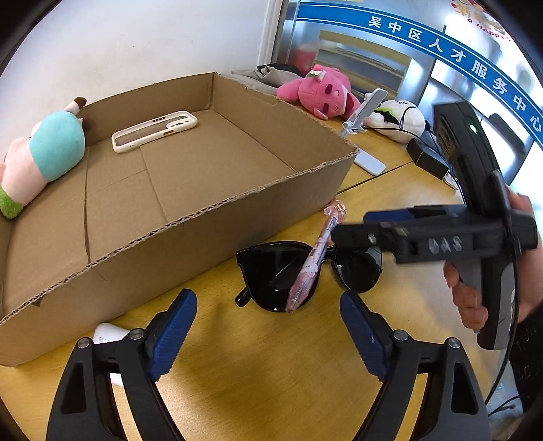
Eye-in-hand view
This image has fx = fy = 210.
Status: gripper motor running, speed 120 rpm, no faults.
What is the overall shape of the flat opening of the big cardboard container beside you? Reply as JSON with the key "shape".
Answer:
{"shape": "rectangular"}
What's the depth of the spot located at (109, 334) in this frame? (Unit: mm) Digits only.
Answer:
99
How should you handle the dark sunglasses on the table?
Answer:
Grip them gently by the frame and avoid pressing on or scratching the lenses.
Find the distance between the white plush located at (400, 119) and the spot located at (109, 334). (Unit: mm) Digits only.
Answer:
650
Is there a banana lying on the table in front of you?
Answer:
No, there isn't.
Pick the nearer of the spot located at (370, 162) and the pink plush located at (319, 92).
Answer:
spot located at (370, 162)
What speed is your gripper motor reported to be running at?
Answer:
120 rpm
Between the spot located at (154, 131) and the pink pen located at (314, 261), which is further from where the shot was taken?
Answer:
spot located at (154, 131)
